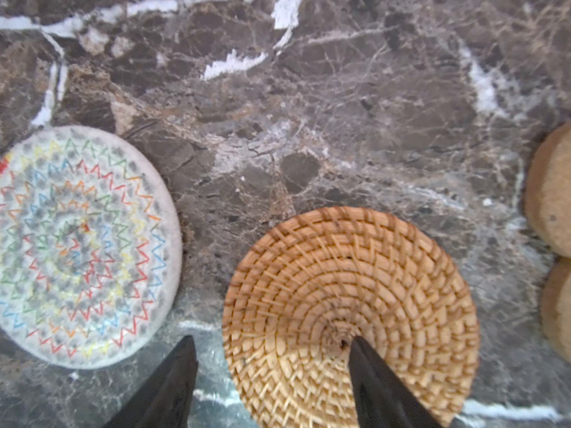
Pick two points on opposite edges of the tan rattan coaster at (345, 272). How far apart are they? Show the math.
Real size ≈ 10.3 cm
Edge pixels: (223, 319), (475, 314)
Size in pixels = √((475 − 223)² + (319 − 314)²) = 252 px
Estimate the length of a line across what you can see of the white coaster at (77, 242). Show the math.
Real size ≈ 10.5 cm
Edge pixels: (55, 363), (101, 130)
Size in pixels = √((101 − 55)² + (363 − 130)²) = 237 px
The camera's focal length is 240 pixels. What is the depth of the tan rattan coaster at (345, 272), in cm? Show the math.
Depth = focal length × real size / size in pixels = 240 × 10.3 / 252 = 9.8 cm
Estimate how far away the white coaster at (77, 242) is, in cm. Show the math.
Depth = focal length × real size / size in pixels = 240 × 10.5 / 237 = 10.6 cm
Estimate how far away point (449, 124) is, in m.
0.098
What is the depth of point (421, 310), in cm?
9.8
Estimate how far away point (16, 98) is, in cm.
11.7
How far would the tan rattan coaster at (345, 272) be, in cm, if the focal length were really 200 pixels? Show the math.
Depth = focal length × real size / size in pixels = 200 × 10.3 / 252 = 8.2 cm
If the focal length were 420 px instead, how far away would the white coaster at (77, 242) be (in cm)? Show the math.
Depth = focal length × real size / size in pixels = 420 × 10.5 / 237 = 18.6 cm
